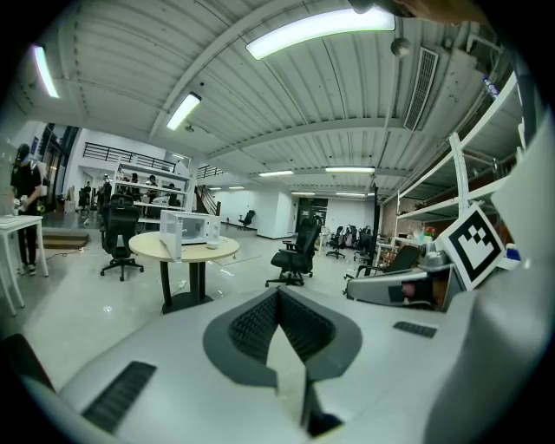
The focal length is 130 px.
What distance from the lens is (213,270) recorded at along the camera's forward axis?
2.247 m

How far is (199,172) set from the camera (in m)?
6.300

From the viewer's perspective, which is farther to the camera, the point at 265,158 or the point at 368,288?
the point at 265,158

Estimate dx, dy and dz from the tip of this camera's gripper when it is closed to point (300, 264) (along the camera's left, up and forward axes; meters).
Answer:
(-0.320, -0.551, 1.665)

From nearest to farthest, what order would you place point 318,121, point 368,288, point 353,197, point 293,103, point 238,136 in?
1. point 368,288
2. point 293,103
3. point 318,121
4. point 238,136
5. point 353,197

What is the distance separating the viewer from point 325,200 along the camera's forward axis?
5.578 m

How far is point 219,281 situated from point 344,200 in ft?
18.136

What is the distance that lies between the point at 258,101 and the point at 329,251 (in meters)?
5.237

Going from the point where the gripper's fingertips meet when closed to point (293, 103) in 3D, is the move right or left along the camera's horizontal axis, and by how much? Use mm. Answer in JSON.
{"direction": "right", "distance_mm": 266}

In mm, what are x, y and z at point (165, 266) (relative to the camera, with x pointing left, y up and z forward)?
(1106, -444, 1033)

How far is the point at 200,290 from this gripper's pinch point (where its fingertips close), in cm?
174.9

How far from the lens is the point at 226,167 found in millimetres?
4734

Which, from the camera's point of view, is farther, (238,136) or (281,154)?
(281,154)

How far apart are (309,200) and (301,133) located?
12.483 ft

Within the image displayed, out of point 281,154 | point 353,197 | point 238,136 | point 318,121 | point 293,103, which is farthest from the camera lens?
point 353,197

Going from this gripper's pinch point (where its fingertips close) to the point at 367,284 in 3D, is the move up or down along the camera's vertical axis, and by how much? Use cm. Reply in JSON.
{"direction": "down", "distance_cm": 2.7}

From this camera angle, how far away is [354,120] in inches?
68.67

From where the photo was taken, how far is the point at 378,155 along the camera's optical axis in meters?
2.665

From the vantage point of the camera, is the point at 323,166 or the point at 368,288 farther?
the point at 323,166

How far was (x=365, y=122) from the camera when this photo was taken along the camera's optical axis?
1.653 meters

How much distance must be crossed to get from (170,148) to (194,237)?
3.783 meters

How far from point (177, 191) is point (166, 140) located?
1600 mm

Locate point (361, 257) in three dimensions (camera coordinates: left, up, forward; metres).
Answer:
(-1.551, -0.651, 2.142)

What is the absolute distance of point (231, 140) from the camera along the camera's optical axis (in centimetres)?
311.0

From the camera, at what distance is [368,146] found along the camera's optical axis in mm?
2455

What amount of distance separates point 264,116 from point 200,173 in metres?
5.737

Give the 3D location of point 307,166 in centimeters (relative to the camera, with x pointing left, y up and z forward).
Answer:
(-102.8, 189.3, 419.3)
